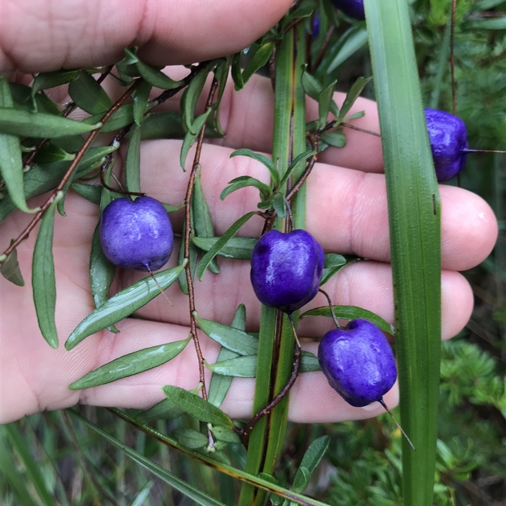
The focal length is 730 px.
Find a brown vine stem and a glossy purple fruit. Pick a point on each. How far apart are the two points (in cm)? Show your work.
Brown vine stem: pixel (186, 246), depth ≈ 17.1 cm
Glossy purple fruit: pixel (358, 362), depth ≈ 16.1 cm
Gap across the image ≈ 4.6 cm
Depth gap = 17.1 - 16.1 = 1.0 cm
Straight-line distance = √(gap across the image² + depth gap²) = √(4.6² + 1.0²) = 4.7 cm
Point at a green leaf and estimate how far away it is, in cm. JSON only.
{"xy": [45, 276], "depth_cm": 15.8}
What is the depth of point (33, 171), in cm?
16.2
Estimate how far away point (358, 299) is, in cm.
19.3
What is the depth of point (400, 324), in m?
0.17
